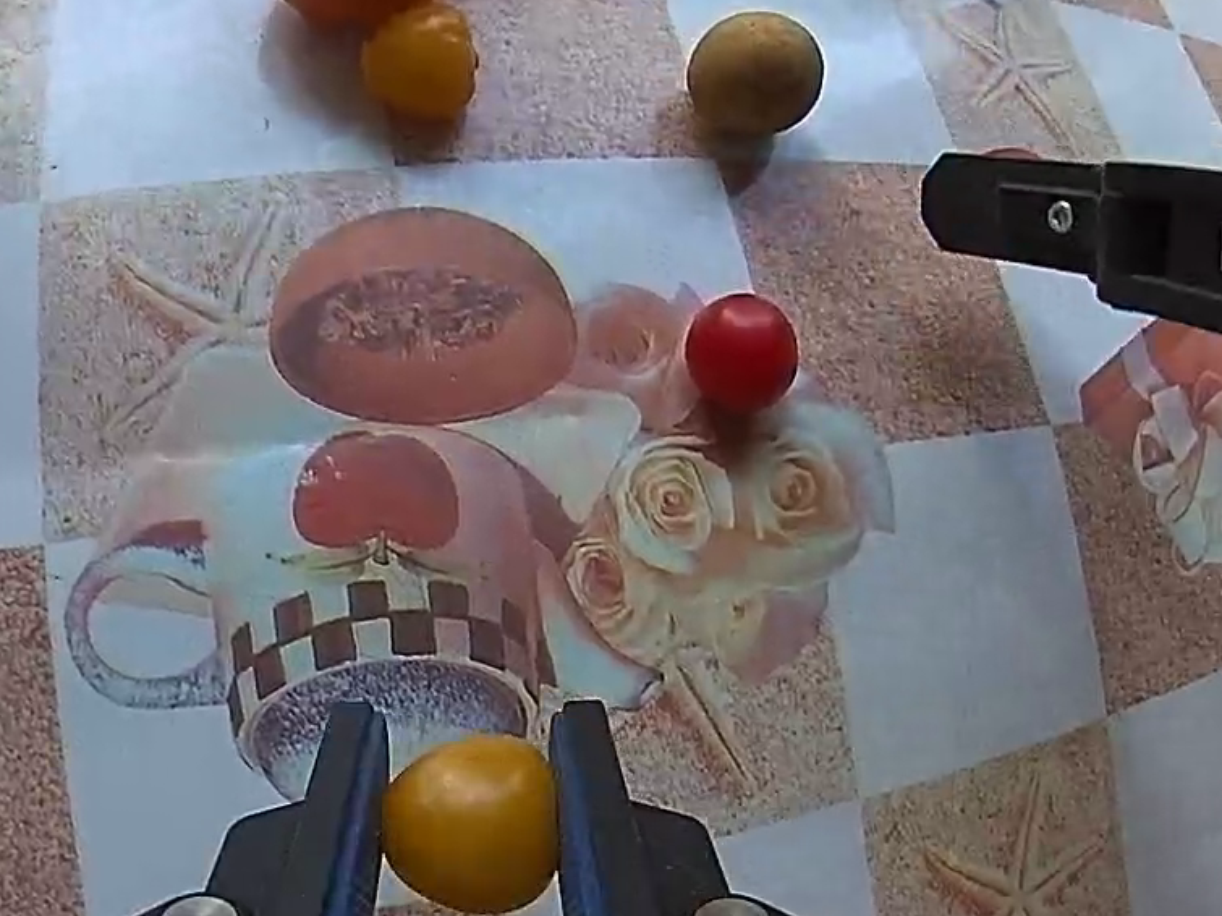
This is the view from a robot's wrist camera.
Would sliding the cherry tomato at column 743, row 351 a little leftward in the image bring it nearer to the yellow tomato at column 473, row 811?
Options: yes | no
yes

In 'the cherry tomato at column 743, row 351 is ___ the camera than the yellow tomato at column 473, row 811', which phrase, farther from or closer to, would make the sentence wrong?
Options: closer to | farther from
closer to

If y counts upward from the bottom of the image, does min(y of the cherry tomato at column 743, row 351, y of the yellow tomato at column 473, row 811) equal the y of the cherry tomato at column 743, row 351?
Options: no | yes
no

